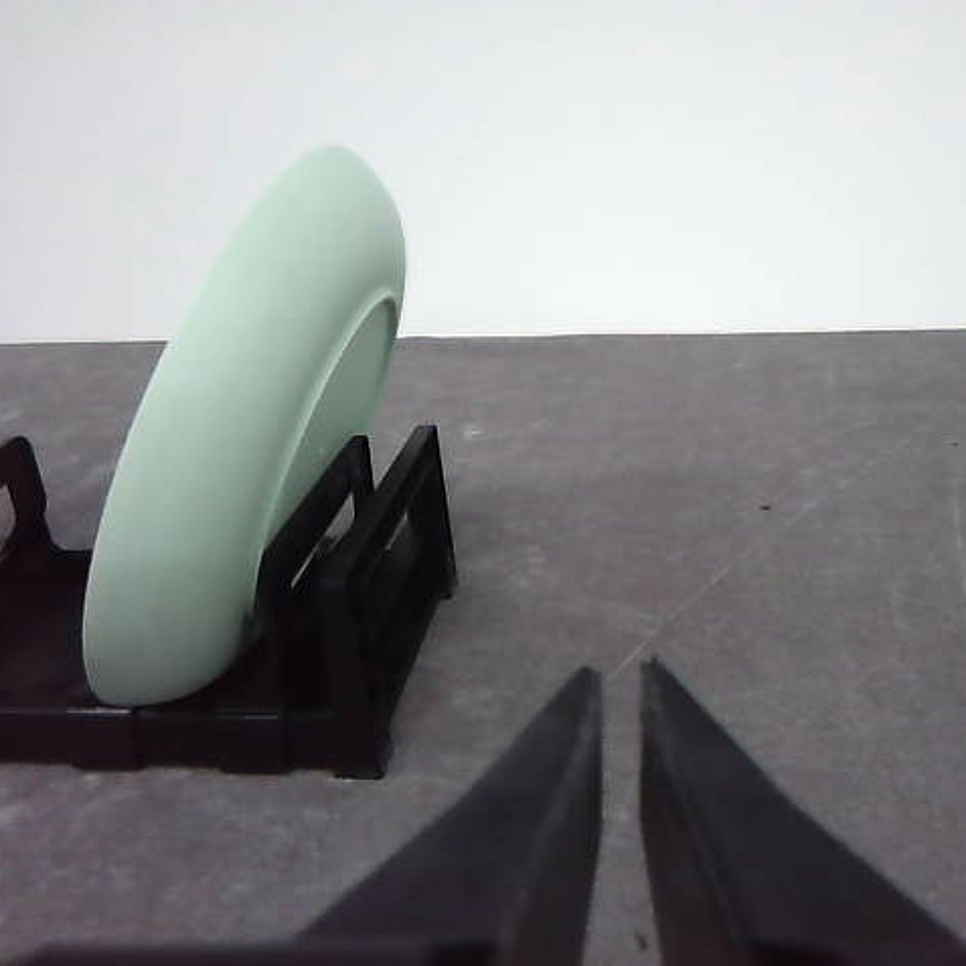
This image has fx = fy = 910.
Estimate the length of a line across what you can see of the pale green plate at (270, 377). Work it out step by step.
Real span ~ 17.5 cm
Opposite edges: (93, 690), (381, 187)
Apparent span = sqrt((381 - 93)**2 + (690 - 187)**2) = 580 px
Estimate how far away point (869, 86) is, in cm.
66.3
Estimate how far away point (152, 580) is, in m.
0.240
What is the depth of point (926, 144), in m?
0.680
